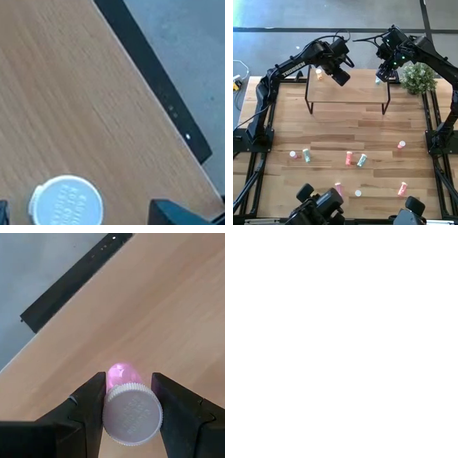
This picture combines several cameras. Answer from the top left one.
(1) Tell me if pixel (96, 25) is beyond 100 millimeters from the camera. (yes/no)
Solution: yes
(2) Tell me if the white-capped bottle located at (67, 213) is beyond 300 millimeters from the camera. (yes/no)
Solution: no
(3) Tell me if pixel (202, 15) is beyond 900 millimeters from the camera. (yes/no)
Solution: yes
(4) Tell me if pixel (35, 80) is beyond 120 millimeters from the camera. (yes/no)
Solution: yes
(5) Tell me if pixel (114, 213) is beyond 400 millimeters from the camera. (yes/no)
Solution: no
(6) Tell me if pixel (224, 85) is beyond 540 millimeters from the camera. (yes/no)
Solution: yes
